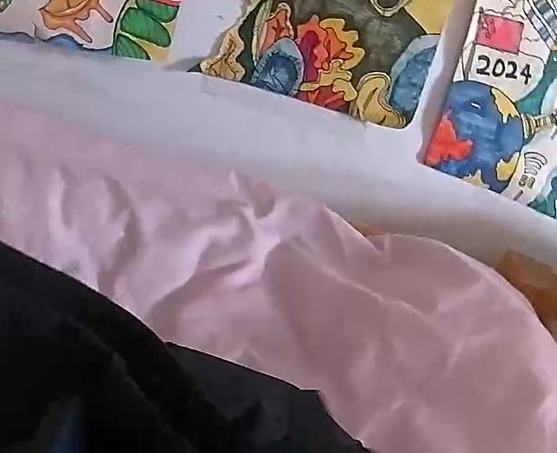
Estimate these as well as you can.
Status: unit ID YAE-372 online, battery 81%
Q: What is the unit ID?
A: The unit ID is YAE-372.
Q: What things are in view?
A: A pink cloth, a black item in the corner, a white wall and three colorful drawings are in view.
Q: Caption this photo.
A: Rumpled fabric lies beside a white wall decorated with colorful drawings.
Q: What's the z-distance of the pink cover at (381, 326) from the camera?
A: Its depth is about 34.4 centimeters.
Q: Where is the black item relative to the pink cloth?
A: The black item is in front of the pink cloth, at the lower left.
